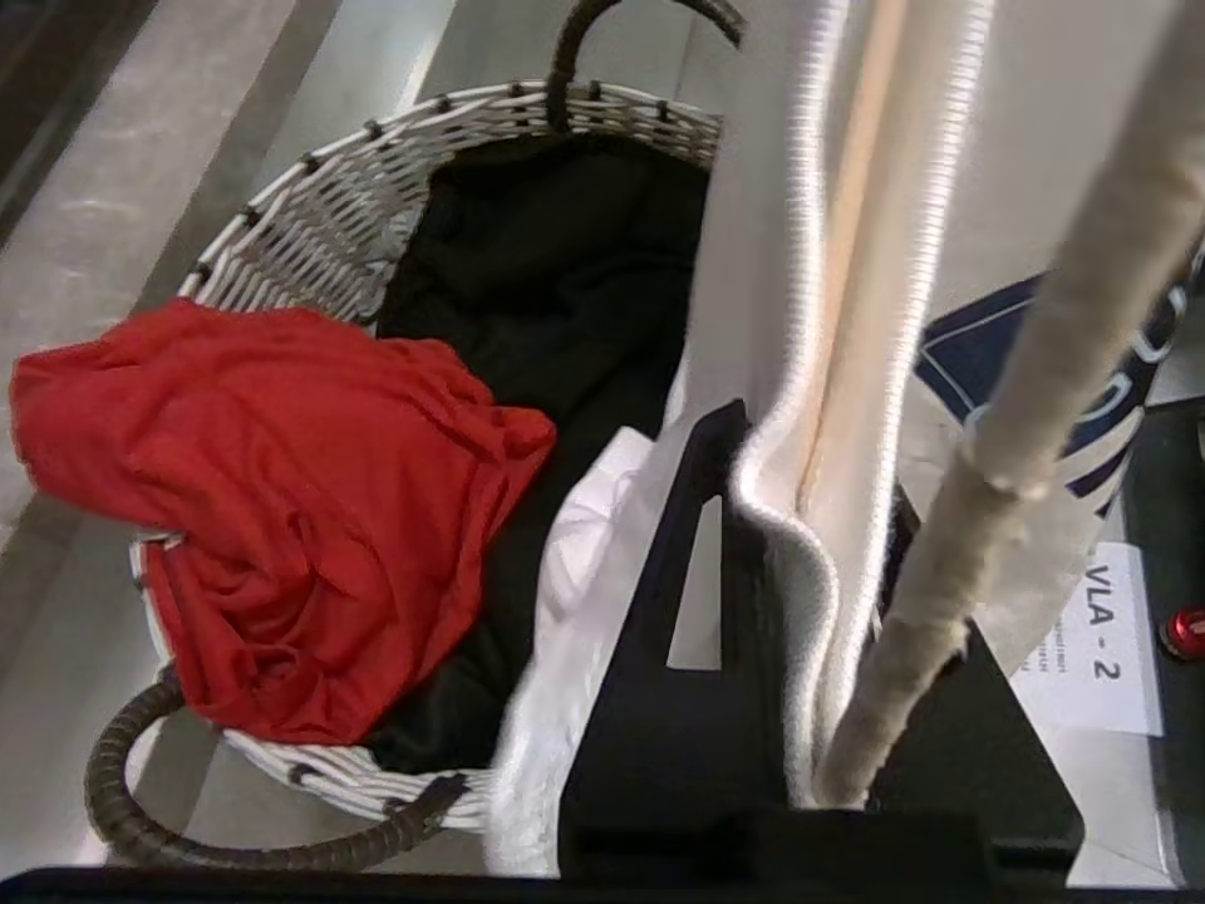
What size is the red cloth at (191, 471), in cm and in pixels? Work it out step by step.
Actual size ~ 20.5 cm
Endpoints: (10, 390), (480, 601)
Size in pixels = sqrt((480 - 10)**2 + (601 - 390)**2) = 515 px
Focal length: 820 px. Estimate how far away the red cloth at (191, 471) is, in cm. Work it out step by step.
Distance from the camera = focal length * actual size / size in pixels = 820 * 20.5 / 515 = 32.6 cm
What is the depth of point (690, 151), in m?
0.457
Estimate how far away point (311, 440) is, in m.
0.335
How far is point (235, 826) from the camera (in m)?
0.616
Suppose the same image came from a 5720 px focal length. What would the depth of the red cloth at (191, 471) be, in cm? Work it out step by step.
Distance from the camera = focal length * actual size / size in pixels = 5720 * 20.5 / 515 = 227.7 cm
